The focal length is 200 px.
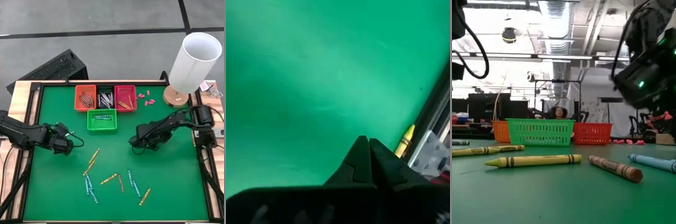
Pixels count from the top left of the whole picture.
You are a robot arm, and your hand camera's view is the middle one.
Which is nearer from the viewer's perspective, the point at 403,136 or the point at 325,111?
the point at 325,111

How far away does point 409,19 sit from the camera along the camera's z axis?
17.0cm

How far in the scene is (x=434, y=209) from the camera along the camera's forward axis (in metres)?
0.04

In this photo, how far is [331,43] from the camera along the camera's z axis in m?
0.13

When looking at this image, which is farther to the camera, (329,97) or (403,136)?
(403,136)

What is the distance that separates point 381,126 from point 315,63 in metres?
0.11

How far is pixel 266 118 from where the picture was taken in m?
0.12

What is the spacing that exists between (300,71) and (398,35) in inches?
3.81

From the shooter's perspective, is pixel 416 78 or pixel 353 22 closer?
pixel 353 22

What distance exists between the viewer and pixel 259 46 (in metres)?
0.10

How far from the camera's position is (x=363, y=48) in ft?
0.49

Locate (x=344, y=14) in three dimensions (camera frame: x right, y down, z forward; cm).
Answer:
(0.4, -6.1, 12.7)

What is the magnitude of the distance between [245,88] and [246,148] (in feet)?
0.12

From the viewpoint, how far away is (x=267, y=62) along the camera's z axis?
0.11 meters

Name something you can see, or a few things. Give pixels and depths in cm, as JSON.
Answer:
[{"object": "yellow crayon", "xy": [406, 138], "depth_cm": 24.1}]

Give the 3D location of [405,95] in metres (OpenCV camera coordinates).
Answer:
(0.073, -0.018, 0.213)

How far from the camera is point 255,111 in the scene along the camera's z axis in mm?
115
